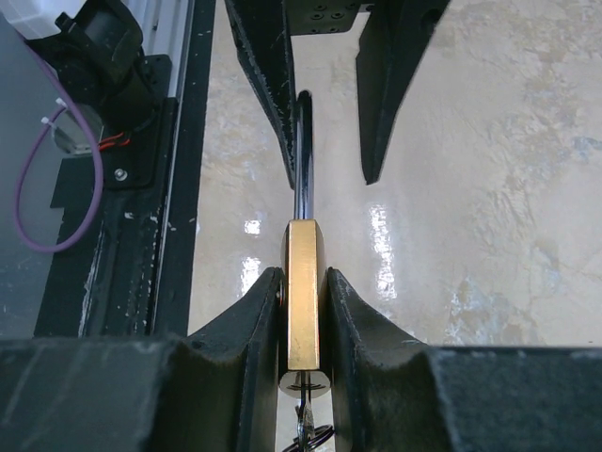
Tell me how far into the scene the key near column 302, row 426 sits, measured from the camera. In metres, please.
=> 0.107 m or so.
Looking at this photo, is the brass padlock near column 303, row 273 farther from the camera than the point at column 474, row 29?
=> no
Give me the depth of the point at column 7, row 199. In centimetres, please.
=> Close to 41.7 cm.
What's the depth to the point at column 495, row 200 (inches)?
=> 14.8 in or so.
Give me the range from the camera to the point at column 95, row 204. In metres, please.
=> It's about 0.365 m away.
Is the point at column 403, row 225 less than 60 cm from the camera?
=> yes
